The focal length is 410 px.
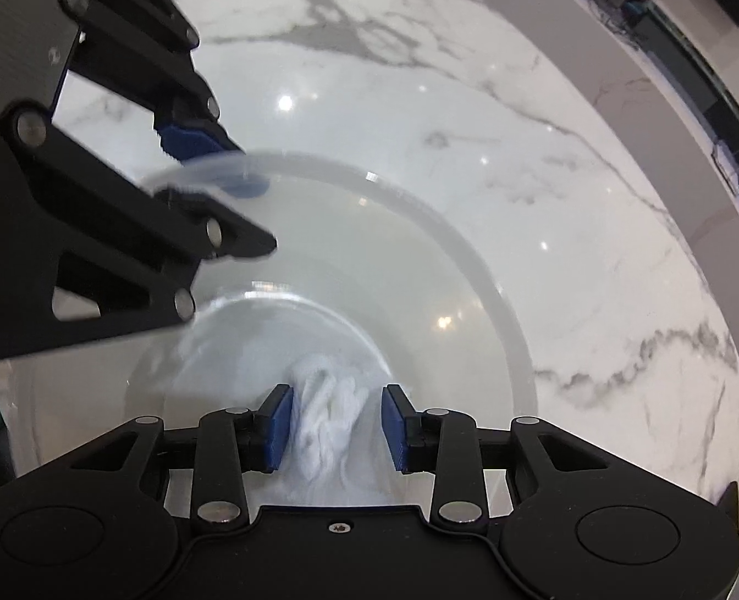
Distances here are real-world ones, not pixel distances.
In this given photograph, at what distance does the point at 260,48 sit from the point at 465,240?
0.190 metres

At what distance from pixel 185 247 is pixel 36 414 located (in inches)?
4.82

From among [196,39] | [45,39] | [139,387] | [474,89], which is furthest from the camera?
[474,89]

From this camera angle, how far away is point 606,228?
0.987ft

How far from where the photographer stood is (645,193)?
1.182 ft

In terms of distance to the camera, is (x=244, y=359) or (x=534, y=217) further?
(x=534, y=217)

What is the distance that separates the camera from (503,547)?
46 millimetres

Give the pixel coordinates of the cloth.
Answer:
(329,420)

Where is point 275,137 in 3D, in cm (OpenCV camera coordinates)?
(-5.2, -9.2, 21.6)

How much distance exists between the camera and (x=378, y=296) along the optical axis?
0.204 metres

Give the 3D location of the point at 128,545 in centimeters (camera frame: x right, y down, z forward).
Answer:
(-3.1, 3.3, 4.1)

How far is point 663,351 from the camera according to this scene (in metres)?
0.282

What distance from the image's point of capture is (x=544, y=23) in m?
1.032

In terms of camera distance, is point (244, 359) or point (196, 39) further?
point (244, 359)

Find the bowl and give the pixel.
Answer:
(481, 277)

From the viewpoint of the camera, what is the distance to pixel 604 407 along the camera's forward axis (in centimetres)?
23.6

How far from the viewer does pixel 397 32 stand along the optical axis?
0.298m

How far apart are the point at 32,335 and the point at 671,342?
40.5 cm
